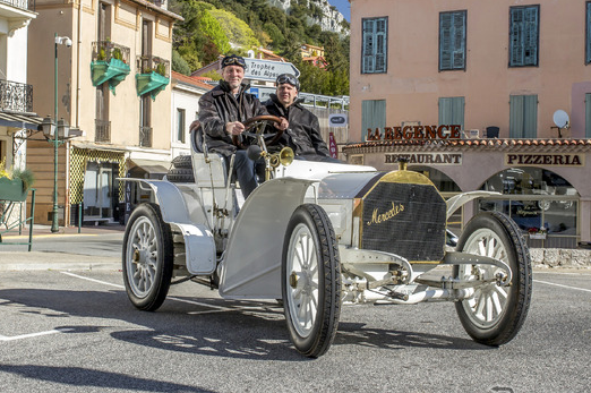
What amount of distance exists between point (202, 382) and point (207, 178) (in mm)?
2830

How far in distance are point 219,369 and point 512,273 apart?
2076mm

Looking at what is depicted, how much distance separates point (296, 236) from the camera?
504 centimetres

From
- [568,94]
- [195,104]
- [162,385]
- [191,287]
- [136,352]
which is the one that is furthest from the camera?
[195,104]

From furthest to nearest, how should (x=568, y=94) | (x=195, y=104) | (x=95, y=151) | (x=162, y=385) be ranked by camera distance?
(x=195, y=104), (x=95, y=151), (x=568, y=94), (x=162, y=385)

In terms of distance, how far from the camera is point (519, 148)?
92.7 feet

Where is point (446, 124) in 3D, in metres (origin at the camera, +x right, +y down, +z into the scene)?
(5.79, -2.78, 30.10)

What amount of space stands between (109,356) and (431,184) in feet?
7.99

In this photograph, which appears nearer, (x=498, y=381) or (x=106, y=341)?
(x=498, y=381)

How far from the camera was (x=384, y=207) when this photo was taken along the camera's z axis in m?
5.31

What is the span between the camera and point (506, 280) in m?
5.18

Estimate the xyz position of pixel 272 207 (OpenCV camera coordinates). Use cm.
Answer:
(-17, 8, 559)

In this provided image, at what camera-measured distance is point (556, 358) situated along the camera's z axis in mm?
4937

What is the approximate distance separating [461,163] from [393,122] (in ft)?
11.3

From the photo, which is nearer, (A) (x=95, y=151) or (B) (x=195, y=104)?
(A) (x=95, y=151)

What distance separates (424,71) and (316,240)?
2630 centimetres

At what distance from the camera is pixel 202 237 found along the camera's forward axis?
6.26m

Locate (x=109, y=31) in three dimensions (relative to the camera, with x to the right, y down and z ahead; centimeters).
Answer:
(-856, -760, 3556)

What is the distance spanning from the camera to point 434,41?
3006cm

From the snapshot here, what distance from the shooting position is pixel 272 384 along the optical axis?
161 inches

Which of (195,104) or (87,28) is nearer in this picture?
(87,28)

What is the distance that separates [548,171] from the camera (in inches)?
1115

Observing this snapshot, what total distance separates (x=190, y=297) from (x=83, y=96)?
27054 millimetres
